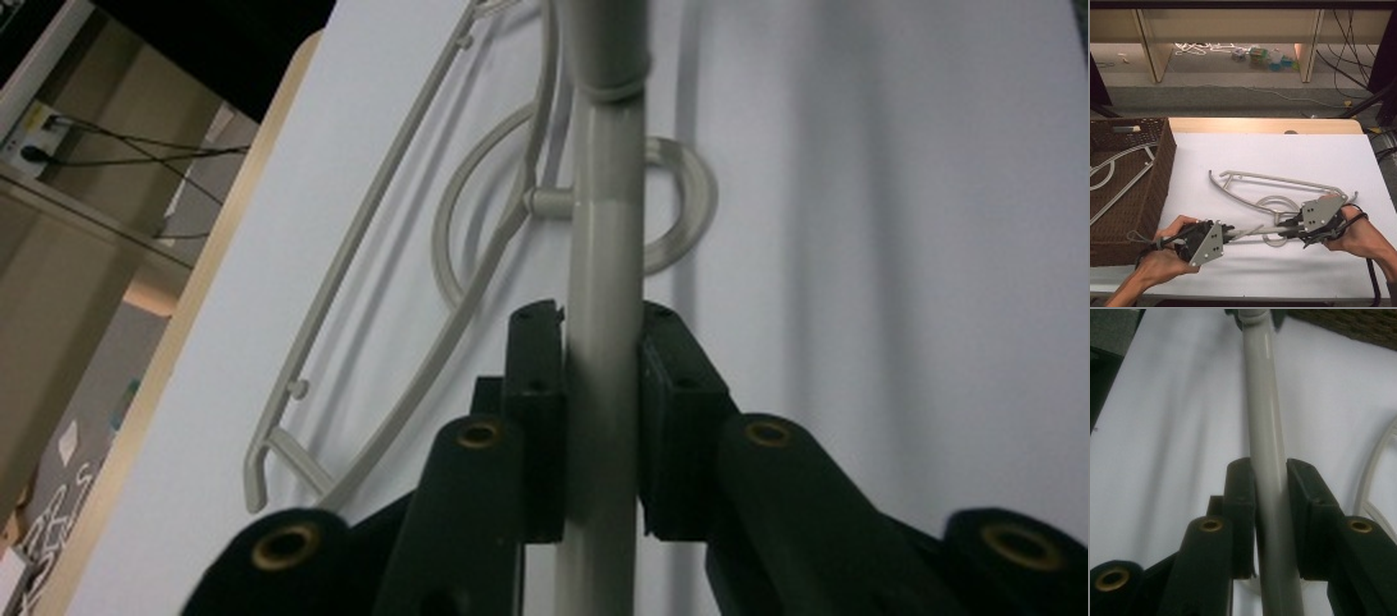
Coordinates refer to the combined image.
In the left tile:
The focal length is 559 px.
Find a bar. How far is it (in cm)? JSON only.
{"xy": [598, 319], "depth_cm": 9.6}
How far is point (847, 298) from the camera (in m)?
0.184
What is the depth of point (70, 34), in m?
1.318
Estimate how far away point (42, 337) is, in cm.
131.3
